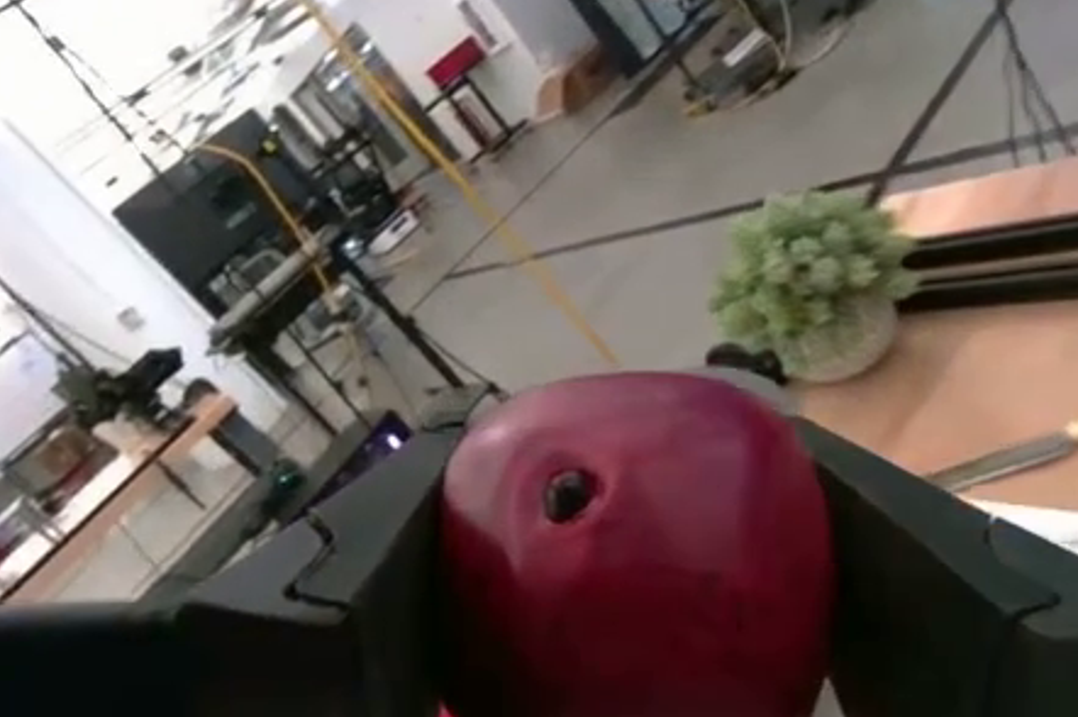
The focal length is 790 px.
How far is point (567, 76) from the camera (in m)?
5.79
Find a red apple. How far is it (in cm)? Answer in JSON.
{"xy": [635, 520], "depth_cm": 7.5}
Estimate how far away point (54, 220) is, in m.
3.74
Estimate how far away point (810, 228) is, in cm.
55.0
